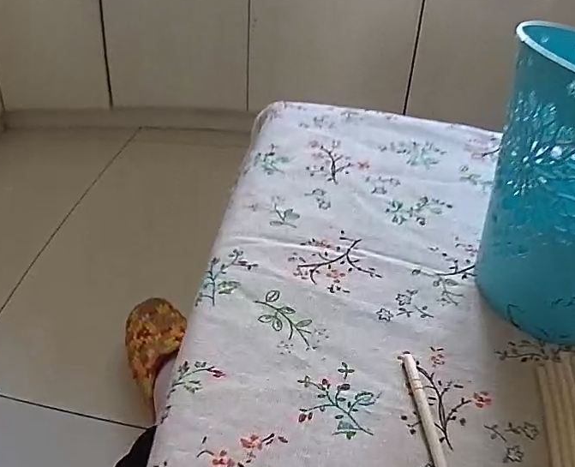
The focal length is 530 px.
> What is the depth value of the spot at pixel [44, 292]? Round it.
90 centimetres
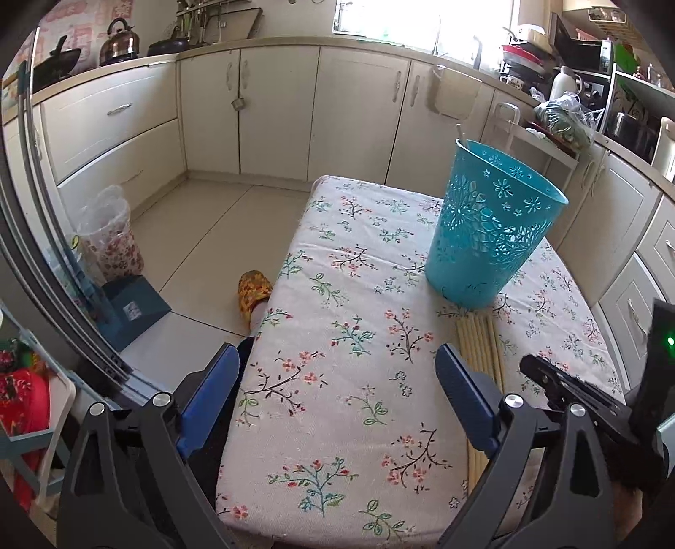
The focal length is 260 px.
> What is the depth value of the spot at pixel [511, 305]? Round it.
28 centimetres
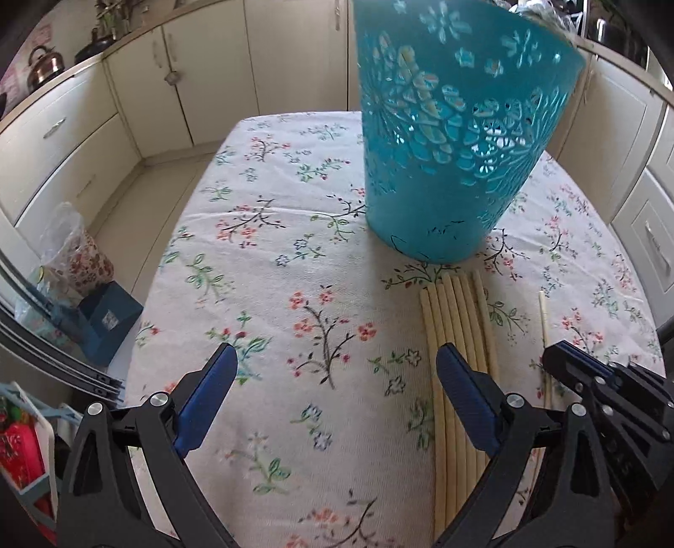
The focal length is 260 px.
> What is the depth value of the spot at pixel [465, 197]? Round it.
12 centimetres
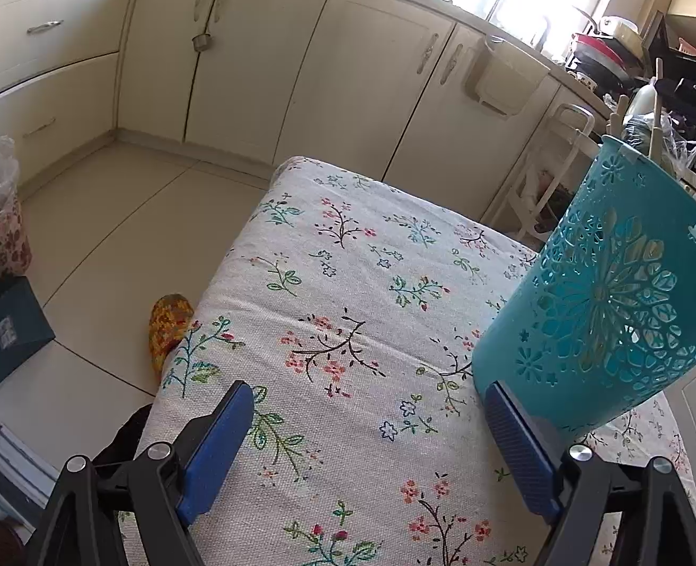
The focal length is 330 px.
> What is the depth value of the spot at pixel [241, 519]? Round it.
9 centimetres
